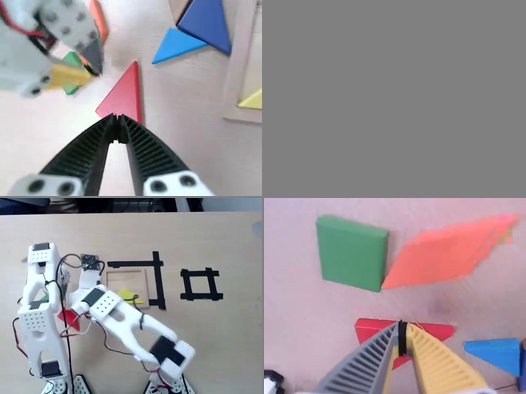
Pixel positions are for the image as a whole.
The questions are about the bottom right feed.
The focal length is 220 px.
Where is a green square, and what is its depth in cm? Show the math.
Location: (352, 252)
Opposite edges: (318, 244), (385, 261)
Size in pixels = √((385 - 318)² + (261 - 244)²) = 69 px
Real size ≈ 3.5 cm
Depth = focal length × real size / size in pixels = 220 × 3.5 / 69 = 11.2 cm
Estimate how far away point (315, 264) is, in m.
0.129
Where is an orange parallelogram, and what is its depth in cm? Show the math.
Location: (443, 251)
Opposite edges: (452, 225), (463, 276)
Size in pixels = √((463 - 452)² + (276 - 225)²) = 52 px
Real size ≈ 2.7 cm
Depth = focal length × real size / size in pixels = 220 × 2.7 / 52 = 11.4 cm
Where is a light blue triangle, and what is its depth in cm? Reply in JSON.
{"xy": [494, 353], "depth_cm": 14.2}
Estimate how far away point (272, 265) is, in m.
0.136
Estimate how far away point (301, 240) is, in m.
0.121
